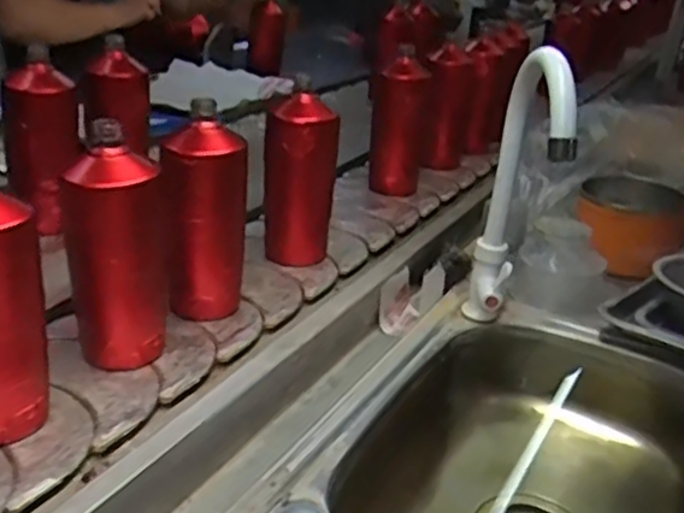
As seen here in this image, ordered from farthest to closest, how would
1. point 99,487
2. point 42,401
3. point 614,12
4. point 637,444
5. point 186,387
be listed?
point 614,12 > point 637,444 > point 186,387 > point 42,401 > point 99,487

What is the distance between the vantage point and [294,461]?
0.616 meters

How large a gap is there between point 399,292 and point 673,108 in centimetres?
154.1

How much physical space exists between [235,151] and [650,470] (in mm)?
496

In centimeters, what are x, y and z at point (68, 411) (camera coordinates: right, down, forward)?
(-22.3, 12.6, 62.3)

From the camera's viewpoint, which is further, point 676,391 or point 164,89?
point 164,89

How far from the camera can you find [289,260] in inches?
35.80

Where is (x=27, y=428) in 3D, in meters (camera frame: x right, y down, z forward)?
(-0.243, 0.132, 0.589)

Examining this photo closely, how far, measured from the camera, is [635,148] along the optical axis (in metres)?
1.085

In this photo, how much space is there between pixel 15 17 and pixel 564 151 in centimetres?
132.8

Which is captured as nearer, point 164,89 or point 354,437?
point 354,437

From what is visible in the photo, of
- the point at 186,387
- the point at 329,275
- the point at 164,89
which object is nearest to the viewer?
the point at 186,387

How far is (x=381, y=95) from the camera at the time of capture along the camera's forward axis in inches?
44.89

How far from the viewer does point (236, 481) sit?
2.100ft

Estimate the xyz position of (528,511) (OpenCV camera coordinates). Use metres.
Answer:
(0.172, 0.235, 0.711)

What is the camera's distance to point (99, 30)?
5.270ft

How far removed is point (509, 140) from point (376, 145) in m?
0.389

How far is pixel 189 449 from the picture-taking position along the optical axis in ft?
1.970

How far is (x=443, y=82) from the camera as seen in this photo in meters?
1.139

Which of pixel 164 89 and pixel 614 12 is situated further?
pixel 614 12

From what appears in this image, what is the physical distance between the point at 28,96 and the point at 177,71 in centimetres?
87.3

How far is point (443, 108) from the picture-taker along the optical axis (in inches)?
45.72

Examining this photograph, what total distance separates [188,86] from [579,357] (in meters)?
1.090
